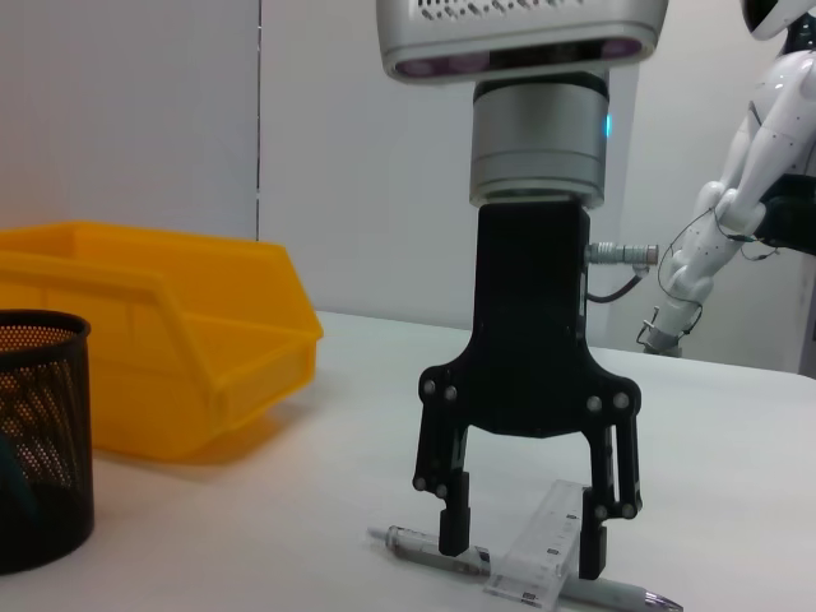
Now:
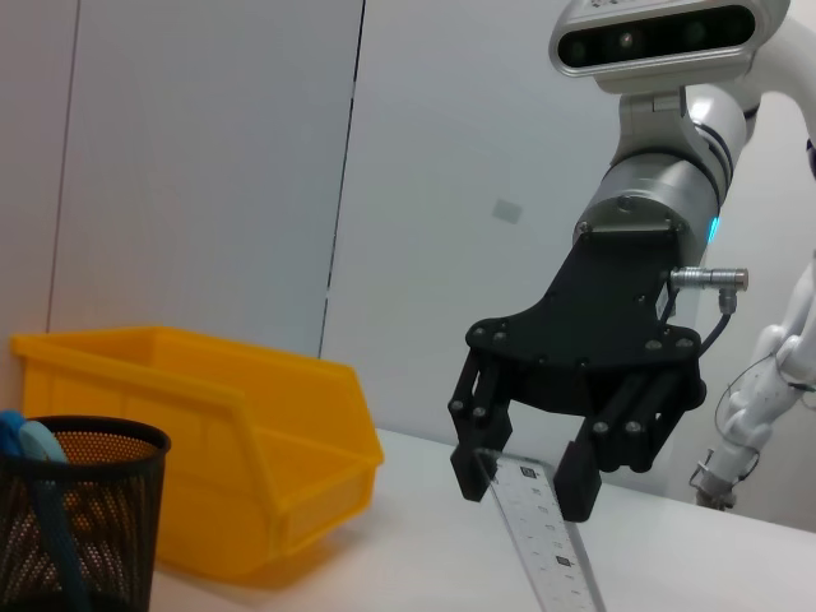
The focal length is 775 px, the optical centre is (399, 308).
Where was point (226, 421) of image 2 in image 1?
[151, 304]
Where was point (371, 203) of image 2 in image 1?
[293, 78]
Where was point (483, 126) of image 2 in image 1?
out of view
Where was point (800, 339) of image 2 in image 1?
[737, 192]
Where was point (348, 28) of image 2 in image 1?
out of view
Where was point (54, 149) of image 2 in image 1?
out of view
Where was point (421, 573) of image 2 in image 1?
[368, 436]
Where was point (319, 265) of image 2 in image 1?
[245, 149]
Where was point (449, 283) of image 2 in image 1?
[381, 157]
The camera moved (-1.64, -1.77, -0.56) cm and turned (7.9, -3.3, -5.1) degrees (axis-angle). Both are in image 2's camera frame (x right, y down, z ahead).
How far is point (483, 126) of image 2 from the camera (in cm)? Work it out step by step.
Same point in image 1: out of view, so can't triangulate
Depth by eye ≈ 84.4 cm
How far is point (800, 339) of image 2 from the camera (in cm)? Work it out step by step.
Same point in image 1: (737, 192)
Lens distortion: small
Corrected for the turn = (737, 192) rotated by (-7.9, 3.3, 5.1) degrees = (793, 331)
Shift in y = 331 − 339 = -8 px, too small to triangulate
Depth by eye ≈ 176.6 cm
